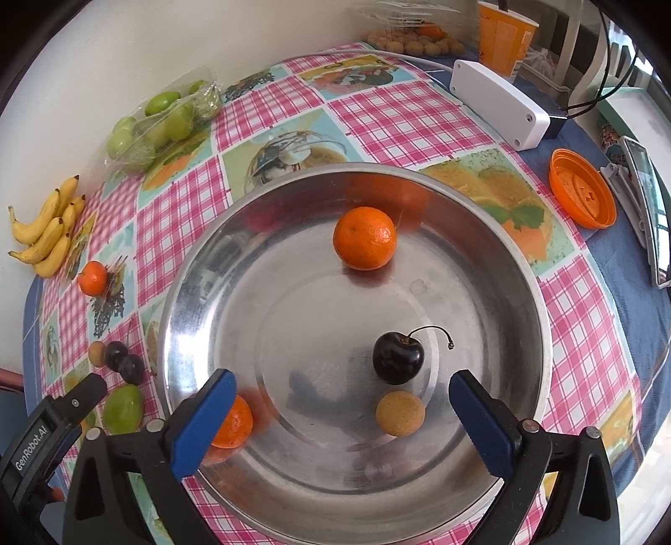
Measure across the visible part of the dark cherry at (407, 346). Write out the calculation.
Actual size ≈ 2.3 cm
Edge pixels: (395, 331), (422, 366)
Size in the image = √((422 - 395)² + (366 - 331)²) = 44 px
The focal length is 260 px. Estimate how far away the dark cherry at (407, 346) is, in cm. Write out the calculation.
Distance = focal length × actual size / size in the image = 260 × 2.3 / 44 = 13.6 cm
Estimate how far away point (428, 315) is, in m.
0.149
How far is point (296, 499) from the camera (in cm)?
12.2
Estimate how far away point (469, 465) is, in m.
0.111
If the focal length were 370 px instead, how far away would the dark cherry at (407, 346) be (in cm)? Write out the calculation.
Distance = focal length × actual size / size in the image = 370 × 2.3 / 44 = 19.3 cm
